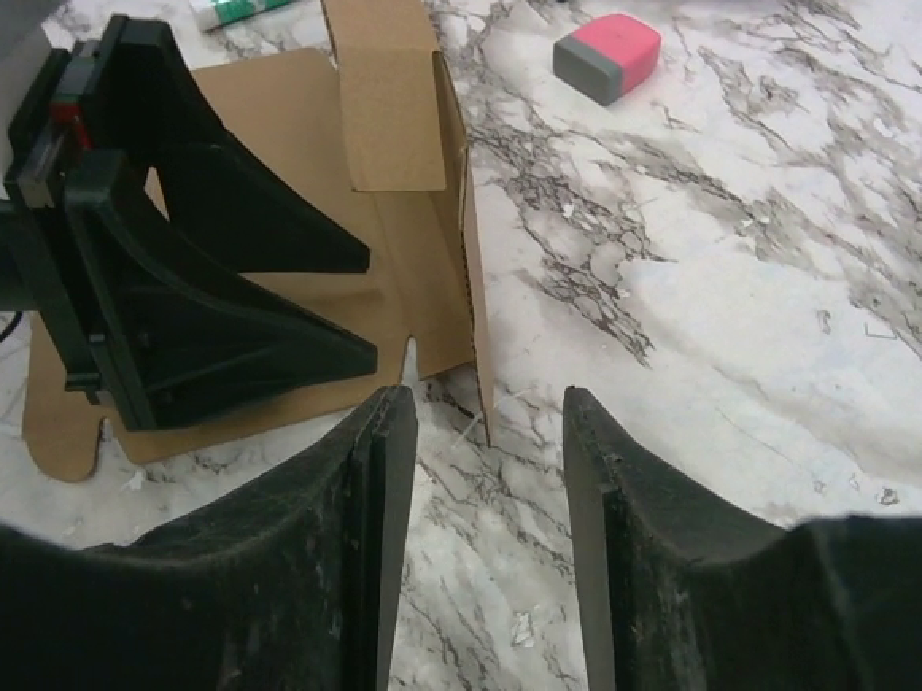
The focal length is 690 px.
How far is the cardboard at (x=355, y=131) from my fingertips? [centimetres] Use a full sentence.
The Euclidean distance from the gripper fingertips to the cardboard at (x=355, y=131) is 6.7 cm.
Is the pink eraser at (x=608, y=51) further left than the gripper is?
No.
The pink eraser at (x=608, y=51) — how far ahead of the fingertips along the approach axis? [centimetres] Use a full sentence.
Only counting the approach direction, the pink eraser at (x=608, y=51) is forward of the fingertip plane by 26.6 cm.
